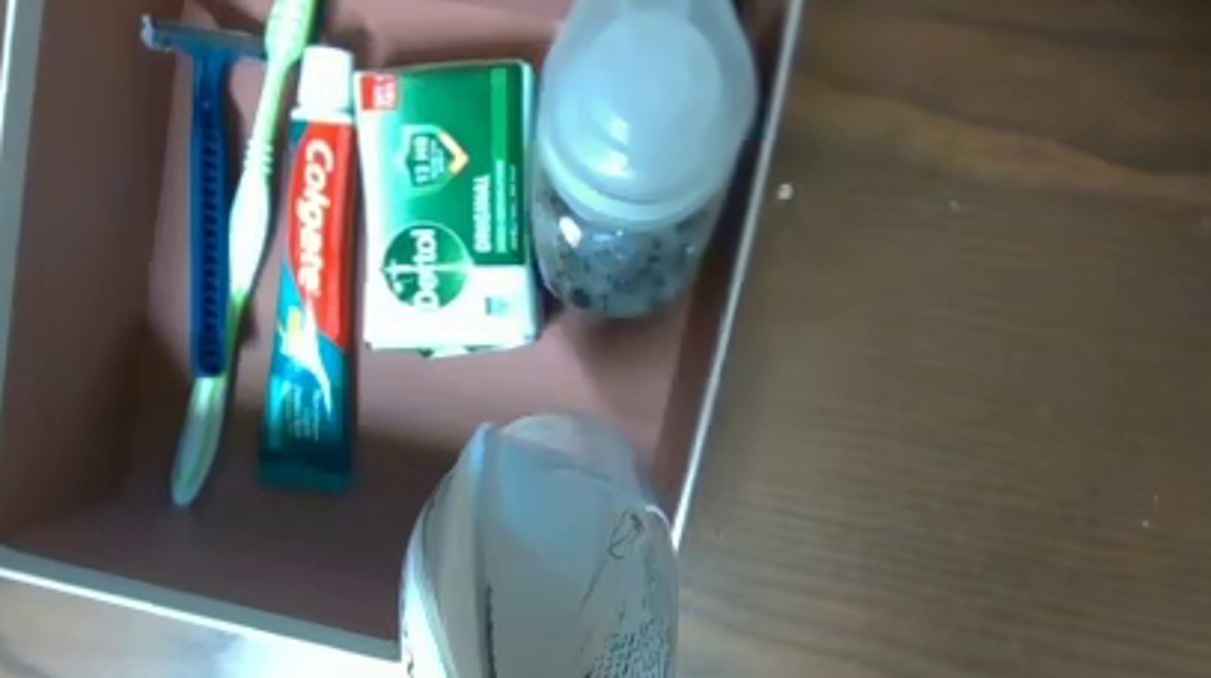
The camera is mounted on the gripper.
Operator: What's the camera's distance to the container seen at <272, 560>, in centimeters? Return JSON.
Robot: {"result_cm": 31.5}
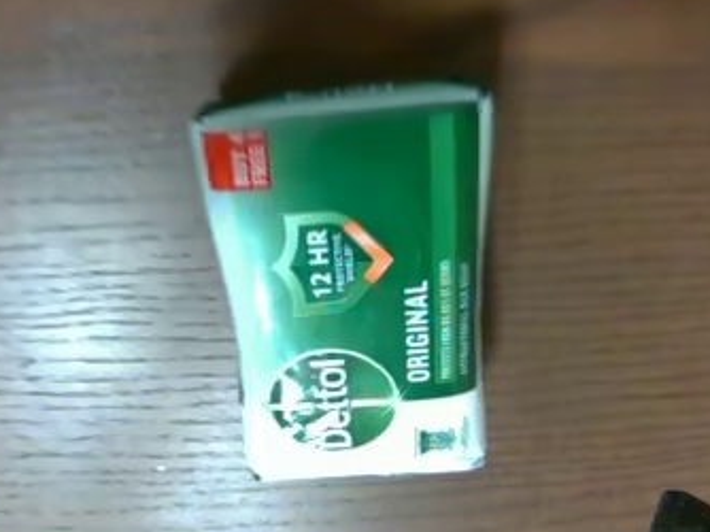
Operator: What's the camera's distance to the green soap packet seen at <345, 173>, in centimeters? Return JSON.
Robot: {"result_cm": 12.6}
